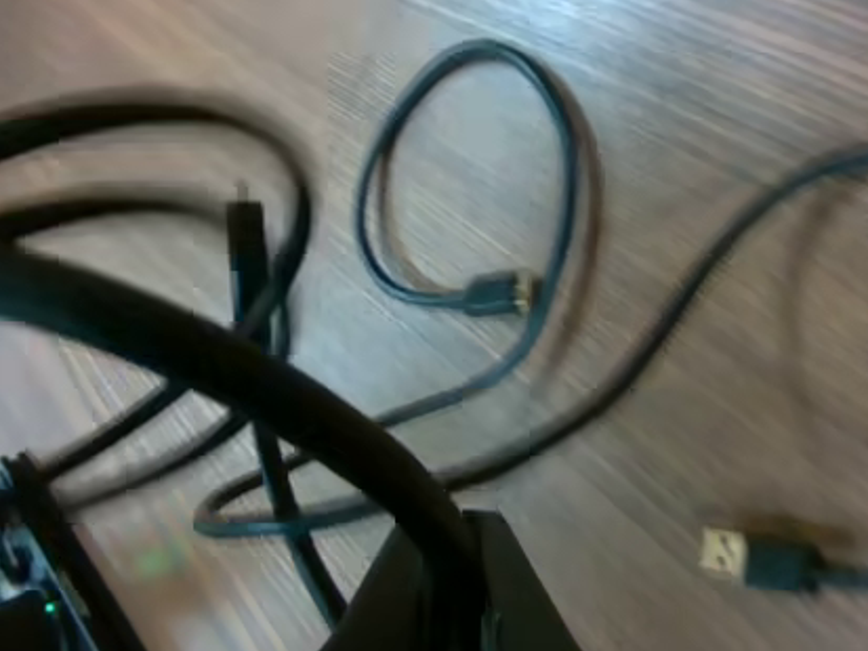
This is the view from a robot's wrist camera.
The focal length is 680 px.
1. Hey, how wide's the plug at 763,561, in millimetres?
16 millimetres
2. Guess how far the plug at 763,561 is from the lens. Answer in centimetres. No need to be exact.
20 centimetres
